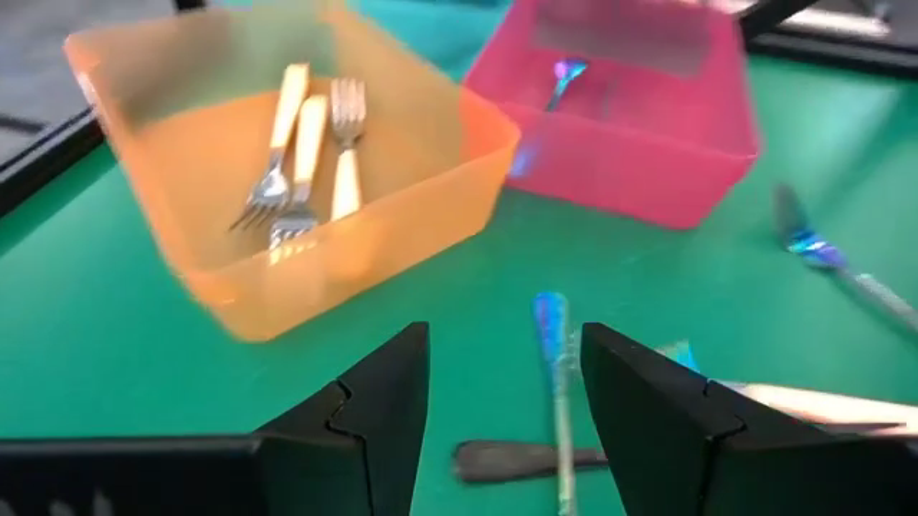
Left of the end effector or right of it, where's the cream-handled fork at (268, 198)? Left
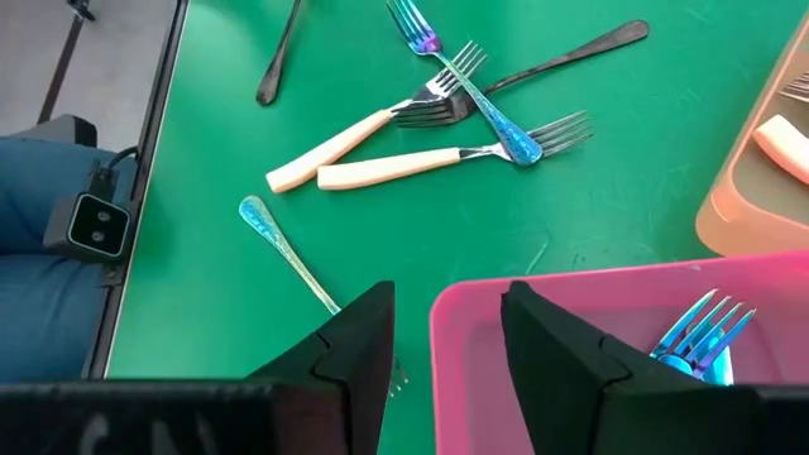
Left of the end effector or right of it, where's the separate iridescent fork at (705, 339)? Right
